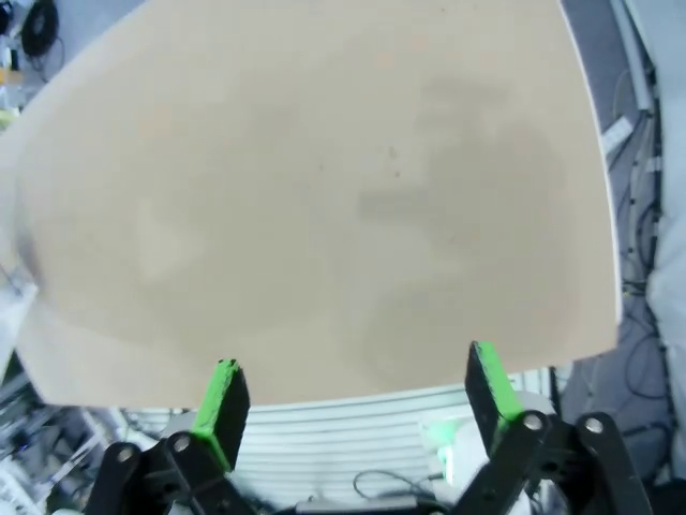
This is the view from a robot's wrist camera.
[request] depth from camera for the spot at (169, 153)
Use centimeters.
[reply] 43.3 centimetres.
[request] Which has the larger depth value, the spot at (235, 65) or the spot at (610, 14)?
[reply] The spot at (610, 14).
[request] Is the camera more than 82 centimetres away from the spot at (264, 383)? Write 1 for yes and 0 for no.
[reply] 0
[request] Estimate the distance between the camera and the spot at (632, 129). Use centimeters.
[reply] 99.7 centimetres.
